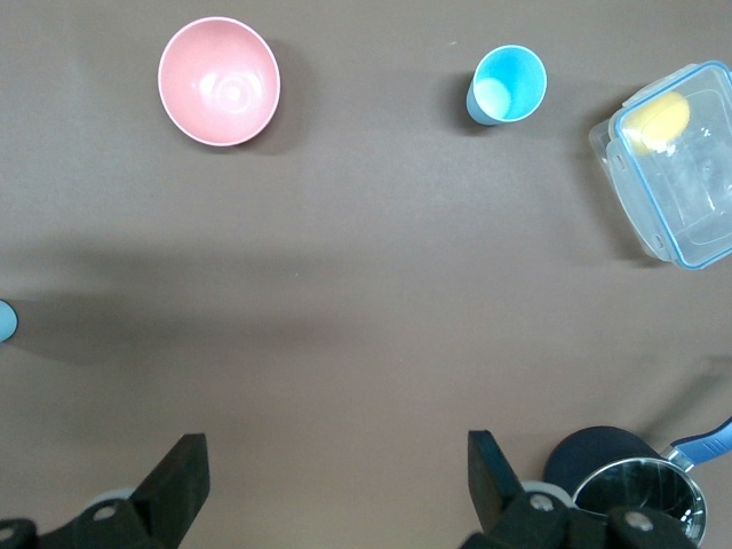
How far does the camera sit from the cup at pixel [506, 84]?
0.518 metres

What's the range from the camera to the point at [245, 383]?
0.594 metres

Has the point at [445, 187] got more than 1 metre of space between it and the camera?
no

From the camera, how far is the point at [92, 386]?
0.595 metres

